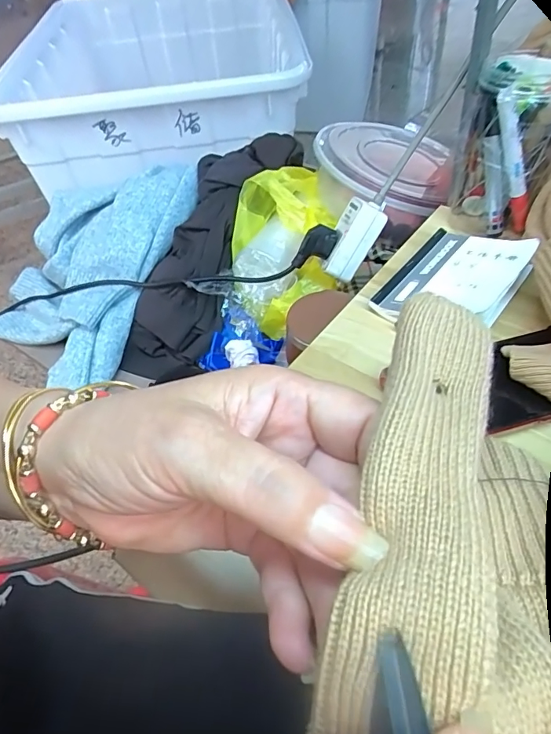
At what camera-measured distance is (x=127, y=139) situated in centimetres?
105.5

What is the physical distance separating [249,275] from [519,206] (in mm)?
303

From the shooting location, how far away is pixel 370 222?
1.693ft

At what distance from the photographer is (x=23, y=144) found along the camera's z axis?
1040 mm

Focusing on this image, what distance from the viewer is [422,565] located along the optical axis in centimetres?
10.8

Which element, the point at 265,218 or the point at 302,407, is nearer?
the point at 302,407

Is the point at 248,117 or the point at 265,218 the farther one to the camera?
the point at 248,117

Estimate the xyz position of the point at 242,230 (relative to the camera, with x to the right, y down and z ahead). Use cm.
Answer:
(-4.4, -17.9, 61.5)

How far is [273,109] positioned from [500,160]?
0.721 meters

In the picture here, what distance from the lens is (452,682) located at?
0.095 metres

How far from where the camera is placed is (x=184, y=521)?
0.172 metres

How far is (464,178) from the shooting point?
488mm

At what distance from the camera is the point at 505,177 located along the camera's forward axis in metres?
0.430

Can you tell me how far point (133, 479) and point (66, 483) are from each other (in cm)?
3.5

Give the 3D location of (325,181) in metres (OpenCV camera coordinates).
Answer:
(0.073, -0.270, 0.685)

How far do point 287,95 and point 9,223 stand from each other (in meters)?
1.359

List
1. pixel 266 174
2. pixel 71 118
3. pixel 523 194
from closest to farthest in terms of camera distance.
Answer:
pixel 523 194, pixel 266 174, pixel 71 118

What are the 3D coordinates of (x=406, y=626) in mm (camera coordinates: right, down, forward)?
(28, 56, 102)

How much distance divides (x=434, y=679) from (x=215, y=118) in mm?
1119

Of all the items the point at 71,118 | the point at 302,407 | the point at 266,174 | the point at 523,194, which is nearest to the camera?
the point at 302,407

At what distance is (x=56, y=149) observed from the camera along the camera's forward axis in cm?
105.2

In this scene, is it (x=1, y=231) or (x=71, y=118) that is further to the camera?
(x=1, y=231)

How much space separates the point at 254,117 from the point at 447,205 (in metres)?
0.635
